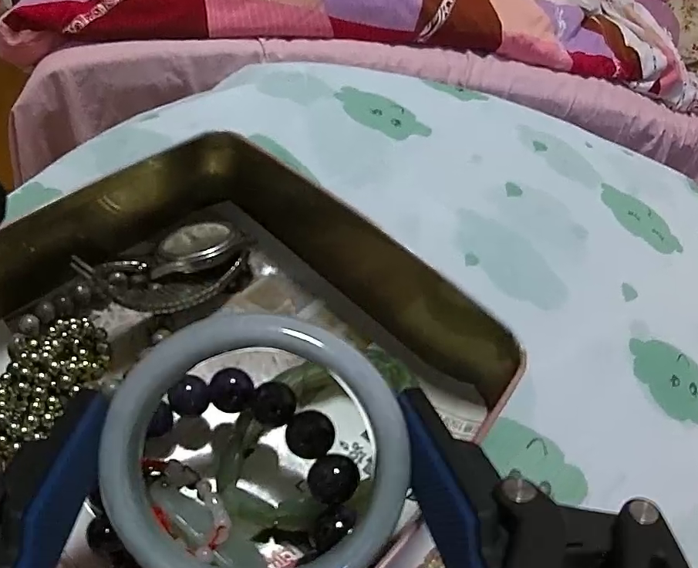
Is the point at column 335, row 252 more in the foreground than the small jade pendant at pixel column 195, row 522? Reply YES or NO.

NO

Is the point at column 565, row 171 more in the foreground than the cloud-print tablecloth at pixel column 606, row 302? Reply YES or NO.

NO

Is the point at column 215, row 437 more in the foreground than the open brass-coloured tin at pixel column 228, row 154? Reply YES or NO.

YES

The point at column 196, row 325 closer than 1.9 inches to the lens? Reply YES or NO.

NO

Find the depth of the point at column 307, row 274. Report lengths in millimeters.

193 millimeters

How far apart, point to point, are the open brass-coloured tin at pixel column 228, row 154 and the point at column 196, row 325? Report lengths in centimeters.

10.0 centimeters

